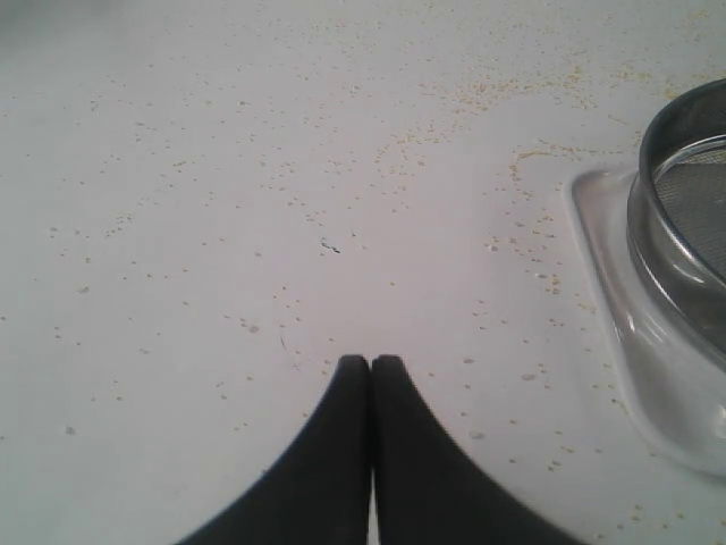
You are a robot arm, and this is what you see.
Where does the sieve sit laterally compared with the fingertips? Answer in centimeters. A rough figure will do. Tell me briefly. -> 18 centimeters right, roughly.
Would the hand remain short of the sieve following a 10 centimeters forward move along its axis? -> Yes.
